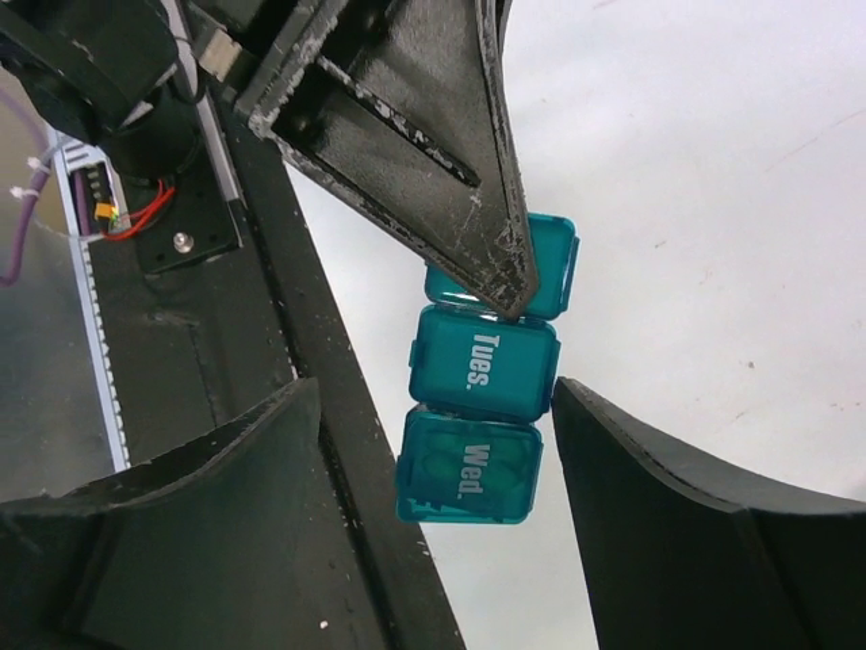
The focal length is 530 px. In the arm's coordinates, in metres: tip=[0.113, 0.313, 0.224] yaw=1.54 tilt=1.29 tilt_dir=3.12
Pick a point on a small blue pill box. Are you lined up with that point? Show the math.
Small blue pill box: pixel (464, 470)
Where the gripper would land if lowered straight down: (434, 389)
Gap right in the picture ≈ 0.008 m
Gap up in the picture ≈ -0.022 m
Picture right, in the arm's axes = (cos(yaw), sin(yaw)) = (cos(1.54), sin(1.54)) = (0.031, 1.000)
Picture up, in the arm's axes = (-sin(yaw), cos(yaw)) = (-1.000, 0.031)
Move = gap right × picture right + gap up × picture up = 0.008 × (0.031, 1.000) + (-0.022) × (-1.000, 0.031) = (0.022, 0.007) m
Target = tip + move = (0.113, 0.313) + (0.022, 0.007) = (0.135, 0.320) m
Length of the move = √(0.022² + 0.007²) = 0.023 m
Lined up (within 0.02 m)? 0.023 ≥ 0.02, so no
